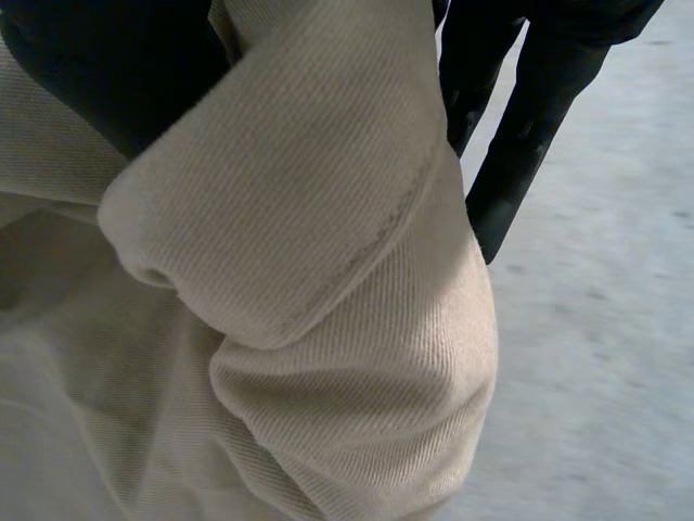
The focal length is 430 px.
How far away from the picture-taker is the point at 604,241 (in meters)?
0.570

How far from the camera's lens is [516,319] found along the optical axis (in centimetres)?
53.0

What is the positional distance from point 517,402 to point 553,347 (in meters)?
0.082

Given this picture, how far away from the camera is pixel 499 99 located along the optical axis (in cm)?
64.4

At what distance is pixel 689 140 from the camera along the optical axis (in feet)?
2.072

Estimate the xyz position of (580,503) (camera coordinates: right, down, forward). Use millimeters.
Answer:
(260, 270, 463)

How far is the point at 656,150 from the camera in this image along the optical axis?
2.046 feet

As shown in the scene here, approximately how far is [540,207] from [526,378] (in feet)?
0.759

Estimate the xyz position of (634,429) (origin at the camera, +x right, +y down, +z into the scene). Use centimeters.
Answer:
(33.9, 20.0, 49.1)

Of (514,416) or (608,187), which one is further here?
(608,187)

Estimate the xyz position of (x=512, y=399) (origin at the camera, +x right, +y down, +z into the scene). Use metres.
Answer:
(0.198, 0.167, 0.498)

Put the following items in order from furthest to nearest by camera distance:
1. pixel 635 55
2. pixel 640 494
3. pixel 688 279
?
pixel 635 55
pixel 688 279
pixel 640 494

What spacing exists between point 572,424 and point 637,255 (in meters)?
0.246

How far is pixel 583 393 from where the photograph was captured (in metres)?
0.503

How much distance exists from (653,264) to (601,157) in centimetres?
16.6

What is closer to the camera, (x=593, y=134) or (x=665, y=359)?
(x=665, y=359)

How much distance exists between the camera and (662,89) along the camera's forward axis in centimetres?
66.2

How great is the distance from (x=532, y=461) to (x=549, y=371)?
104 mm

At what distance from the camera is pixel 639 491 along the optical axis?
46.9 centimetres

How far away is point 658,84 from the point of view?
0.667m

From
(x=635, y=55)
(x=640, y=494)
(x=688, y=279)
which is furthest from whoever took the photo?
(x=635, y=55)

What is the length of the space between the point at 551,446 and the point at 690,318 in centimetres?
25.3

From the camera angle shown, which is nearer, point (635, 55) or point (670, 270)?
point (670, 270)
